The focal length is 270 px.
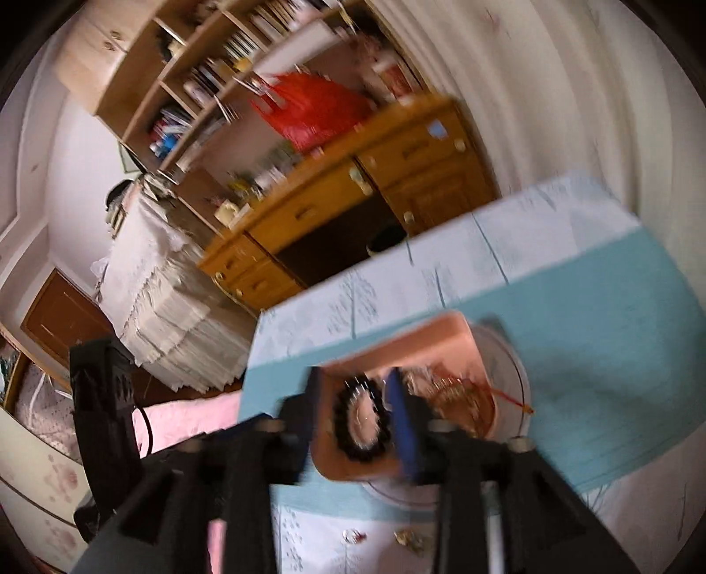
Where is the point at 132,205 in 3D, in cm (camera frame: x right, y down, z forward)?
(-113.9, -50.2, 97.0)

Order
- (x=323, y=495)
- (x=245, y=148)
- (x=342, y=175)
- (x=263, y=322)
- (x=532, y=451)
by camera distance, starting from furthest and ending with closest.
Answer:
(x=245, y=148) > (x=342, y=175) > (x=263, y=322) > (x=323, y=495) > (x=532, y=451)

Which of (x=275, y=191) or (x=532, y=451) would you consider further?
(x=275, y=191)

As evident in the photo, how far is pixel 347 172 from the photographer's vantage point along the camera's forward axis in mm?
764

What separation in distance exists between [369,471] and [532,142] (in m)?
0.566

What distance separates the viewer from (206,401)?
0.782 m

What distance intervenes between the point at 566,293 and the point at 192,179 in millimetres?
1545

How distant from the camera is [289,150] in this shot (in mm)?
1180

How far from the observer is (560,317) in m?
0.209

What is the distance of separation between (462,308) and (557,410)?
15.6 cm

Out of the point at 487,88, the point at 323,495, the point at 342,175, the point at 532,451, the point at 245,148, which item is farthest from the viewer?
the point at 245,148

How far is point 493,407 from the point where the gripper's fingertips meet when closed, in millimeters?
124

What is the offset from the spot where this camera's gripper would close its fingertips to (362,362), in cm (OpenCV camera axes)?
(0.8, 2.8, 16.3)

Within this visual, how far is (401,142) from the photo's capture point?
26.62 inches

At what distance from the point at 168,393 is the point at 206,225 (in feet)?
7.021

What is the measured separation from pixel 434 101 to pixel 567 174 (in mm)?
498

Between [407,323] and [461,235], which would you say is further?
[461,235]

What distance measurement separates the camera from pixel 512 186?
587 millimetres

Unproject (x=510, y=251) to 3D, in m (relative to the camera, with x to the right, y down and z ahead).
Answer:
(0.190, -0.064, 0.287)

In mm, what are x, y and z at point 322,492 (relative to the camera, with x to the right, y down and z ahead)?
(-36, 214, 251)

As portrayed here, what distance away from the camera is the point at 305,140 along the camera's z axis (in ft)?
2.737

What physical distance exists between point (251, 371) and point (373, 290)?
0.269 metres

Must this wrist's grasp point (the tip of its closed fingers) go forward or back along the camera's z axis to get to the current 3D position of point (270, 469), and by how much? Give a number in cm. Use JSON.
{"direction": "back", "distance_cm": 5.8}

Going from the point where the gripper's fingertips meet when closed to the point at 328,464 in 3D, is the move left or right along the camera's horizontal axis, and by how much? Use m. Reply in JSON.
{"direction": "left", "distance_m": 0.027}

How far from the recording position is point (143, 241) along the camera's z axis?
105.4 centimetres

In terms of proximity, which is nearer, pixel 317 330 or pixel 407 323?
pixel 407 323

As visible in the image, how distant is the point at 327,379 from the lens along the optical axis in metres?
0.305
